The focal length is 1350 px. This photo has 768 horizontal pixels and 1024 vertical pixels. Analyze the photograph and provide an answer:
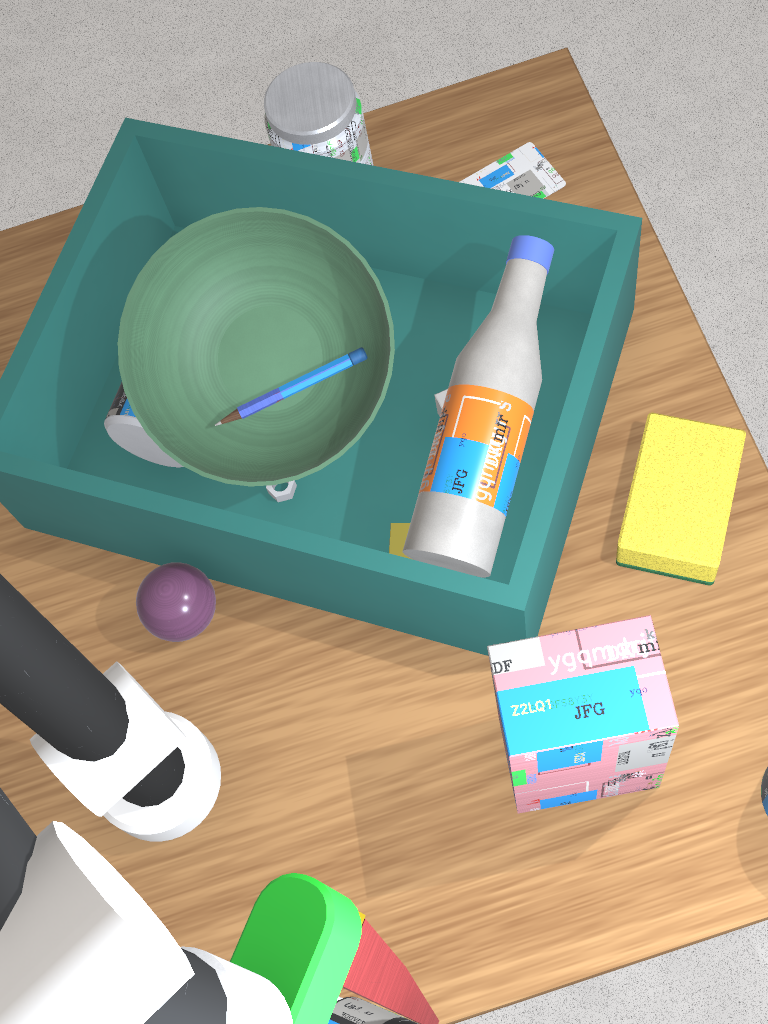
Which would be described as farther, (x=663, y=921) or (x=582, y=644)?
(x=663, y=921)

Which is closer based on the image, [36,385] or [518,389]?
[518,389]

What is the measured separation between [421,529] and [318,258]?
225mm

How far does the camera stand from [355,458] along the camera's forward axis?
3.359ft

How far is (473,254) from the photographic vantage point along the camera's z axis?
1025 millimetres

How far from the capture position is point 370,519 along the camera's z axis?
3.289 ft

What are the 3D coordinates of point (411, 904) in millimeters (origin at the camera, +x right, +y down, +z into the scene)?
(18, 259, 892)

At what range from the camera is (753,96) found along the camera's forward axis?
7.428 feet

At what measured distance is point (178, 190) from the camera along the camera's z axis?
42.38 inches

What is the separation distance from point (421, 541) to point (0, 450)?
309mm

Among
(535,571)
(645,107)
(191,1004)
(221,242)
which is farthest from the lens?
(645,107)

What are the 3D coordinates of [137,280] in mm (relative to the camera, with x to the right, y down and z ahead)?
(-171, -160, 935)

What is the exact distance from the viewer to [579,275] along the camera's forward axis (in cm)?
100.5

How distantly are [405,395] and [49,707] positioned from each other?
41.1 centimetres

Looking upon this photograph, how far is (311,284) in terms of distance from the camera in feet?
3.23

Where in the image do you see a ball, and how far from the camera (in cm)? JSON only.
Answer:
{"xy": [175, 602], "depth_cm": 93.9}

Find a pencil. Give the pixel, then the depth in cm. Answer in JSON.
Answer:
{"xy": [296, 386], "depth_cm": 96.3}

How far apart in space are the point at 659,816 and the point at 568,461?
0.24 m

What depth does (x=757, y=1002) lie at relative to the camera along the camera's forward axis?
171.3cm
